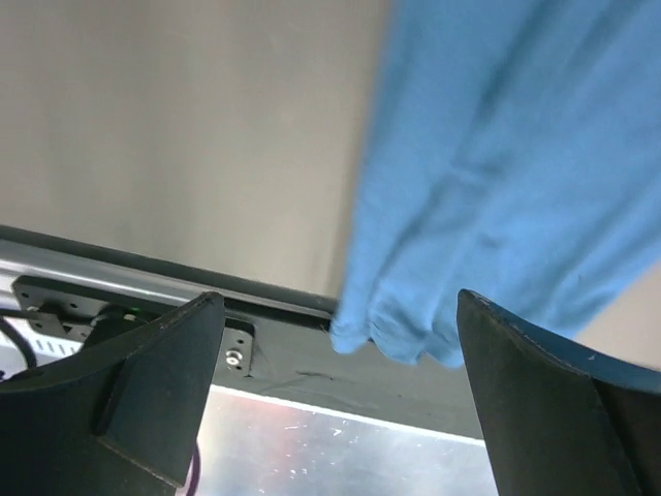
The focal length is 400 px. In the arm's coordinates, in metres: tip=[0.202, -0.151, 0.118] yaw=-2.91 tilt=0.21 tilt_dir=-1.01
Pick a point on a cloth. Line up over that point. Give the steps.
Cloth: at (510, 185)
Where the gripper would land: (352, 167)
Error right in the picture ~ 0.091 m
Error up in the picture ~ -0.008 m
Picture right, in the arm's axes = (cos(yaw), sin(yaw)) = (cos(-2.91), sin(-2.91)) = (-0.973, -0.230)
Picture up, in the arm's axes = (-sin(yaw), cos(yaw)) = (0.230, -0.973)
Move = error right * picture right + error up * picture up = 0.091 * (-0.973, -0.230) + (-0.008) * (0.230, -0.973) = (-0.090, -0.013) m
Target = tip + move = (0.202, -0.151) + (-0.090, -0.013) = (0.112, -0.164) m
Length of the move = sqrt((-0.090)**2 + (-0.013)**2) = 0.091 m
Lined up to begin with (within 0.02 m)? 0.091 >= 0.02, so no
